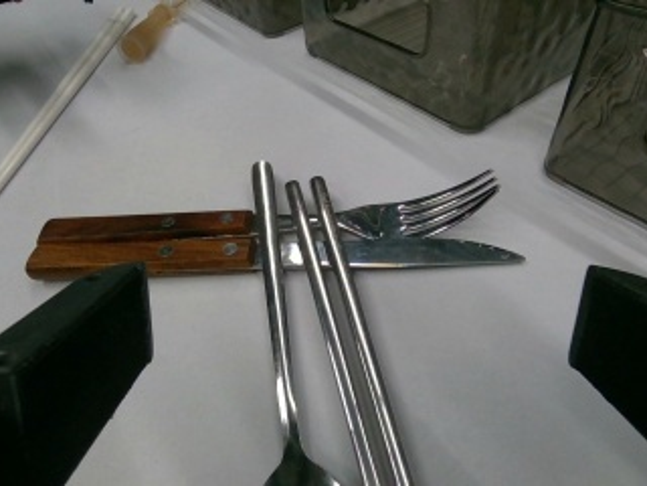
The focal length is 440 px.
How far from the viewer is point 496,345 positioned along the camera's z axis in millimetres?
152

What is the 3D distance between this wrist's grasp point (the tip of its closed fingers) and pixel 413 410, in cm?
5.6

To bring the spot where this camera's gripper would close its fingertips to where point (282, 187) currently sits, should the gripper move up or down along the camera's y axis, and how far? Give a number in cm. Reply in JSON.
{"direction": "up", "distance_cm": 3.6}

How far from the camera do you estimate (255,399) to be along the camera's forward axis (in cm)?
14.4

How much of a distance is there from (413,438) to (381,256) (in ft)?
0.229

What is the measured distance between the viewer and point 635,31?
0.149m

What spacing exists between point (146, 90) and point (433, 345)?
25.5 centimetres

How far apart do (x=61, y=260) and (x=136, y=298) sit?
124 mm

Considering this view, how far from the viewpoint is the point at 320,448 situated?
0.133 m

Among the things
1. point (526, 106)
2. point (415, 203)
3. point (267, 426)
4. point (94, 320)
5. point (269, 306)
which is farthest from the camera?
point (526, 106)

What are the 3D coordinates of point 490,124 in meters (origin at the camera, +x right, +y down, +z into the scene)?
(0.089, -0.063, 0.235)

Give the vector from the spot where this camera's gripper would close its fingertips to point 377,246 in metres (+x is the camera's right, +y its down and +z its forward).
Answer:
(0.015, -0.007, 0.068)

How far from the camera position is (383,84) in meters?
0.263

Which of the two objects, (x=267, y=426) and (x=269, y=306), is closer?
(x=267, y=426)

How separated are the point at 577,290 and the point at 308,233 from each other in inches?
4.11

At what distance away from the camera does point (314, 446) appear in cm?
13.3

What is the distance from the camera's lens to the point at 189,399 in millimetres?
146

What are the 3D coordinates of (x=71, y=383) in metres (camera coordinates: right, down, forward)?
(-0.037, 0.020, 0.062)

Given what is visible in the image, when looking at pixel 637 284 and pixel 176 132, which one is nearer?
pixel 637 284

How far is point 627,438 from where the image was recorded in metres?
0.128

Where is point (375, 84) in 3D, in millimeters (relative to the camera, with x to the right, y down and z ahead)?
(31, -97, 269)

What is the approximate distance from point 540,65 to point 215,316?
0.208 m

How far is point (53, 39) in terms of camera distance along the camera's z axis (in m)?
0.374

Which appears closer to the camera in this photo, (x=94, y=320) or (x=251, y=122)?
(x=94, y=320)

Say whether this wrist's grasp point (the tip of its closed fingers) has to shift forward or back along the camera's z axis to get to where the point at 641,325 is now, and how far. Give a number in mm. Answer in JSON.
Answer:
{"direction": "back", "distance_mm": 37}

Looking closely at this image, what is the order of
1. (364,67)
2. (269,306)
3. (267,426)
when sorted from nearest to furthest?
(267,426)
(269,306)
(364,67)

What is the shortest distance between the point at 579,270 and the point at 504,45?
10.8cm
